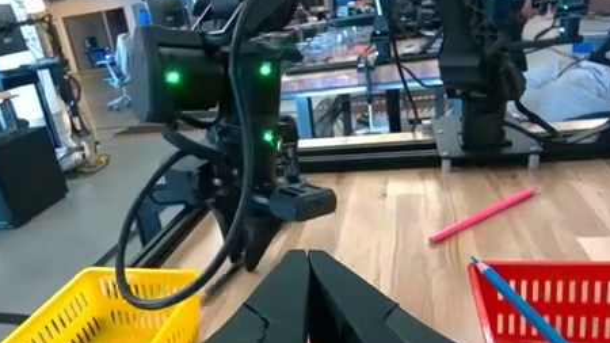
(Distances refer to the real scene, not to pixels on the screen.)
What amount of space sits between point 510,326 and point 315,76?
4.787ft

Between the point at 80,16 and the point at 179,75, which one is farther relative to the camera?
the point at 80,16

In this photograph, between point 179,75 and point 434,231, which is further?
point 434,231

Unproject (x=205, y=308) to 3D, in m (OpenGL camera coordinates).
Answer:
(-0.089, -0.122, -0.379)

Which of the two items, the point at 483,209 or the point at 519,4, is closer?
the point at 483,209

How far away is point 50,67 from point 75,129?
600 mm

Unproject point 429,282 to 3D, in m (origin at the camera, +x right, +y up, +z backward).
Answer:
(0.106, -0.096, -0.381)

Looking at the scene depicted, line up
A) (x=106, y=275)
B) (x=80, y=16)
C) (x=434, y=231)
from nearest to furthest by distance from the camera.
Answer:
(x=106, y=275) → (x=434, y=231) → (x=80, y=16)

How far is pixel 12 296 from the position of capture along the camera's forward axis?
205.2 centimetres

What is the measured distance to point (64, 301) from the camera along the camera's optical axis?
0.325 m

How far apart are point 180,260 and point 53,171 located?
328.7 cm

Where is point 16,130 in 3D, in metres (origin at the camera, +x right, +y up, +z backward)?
(-2.095, 0.298, -3.049)

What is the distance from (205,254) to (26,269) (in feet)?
7.815

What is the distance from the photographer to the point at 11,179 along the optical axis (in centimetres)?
285.0

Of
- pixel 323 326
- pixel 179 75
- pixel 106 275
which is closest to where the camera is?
pixel 323 326

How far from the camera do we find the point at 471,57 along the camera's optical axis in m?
0.567

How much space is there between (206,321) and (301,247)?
138 millimetres

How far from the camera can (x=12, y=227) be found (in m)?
2.845

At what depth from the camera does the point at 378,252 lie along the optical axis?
0.438 m

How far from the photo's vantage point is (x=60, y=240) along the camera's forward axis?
2.601 metres

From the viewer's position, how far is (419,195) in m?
0.551

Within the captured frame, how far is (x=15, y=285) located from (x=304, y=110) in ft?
5.816

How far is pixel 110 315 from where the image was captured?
1.168 feet
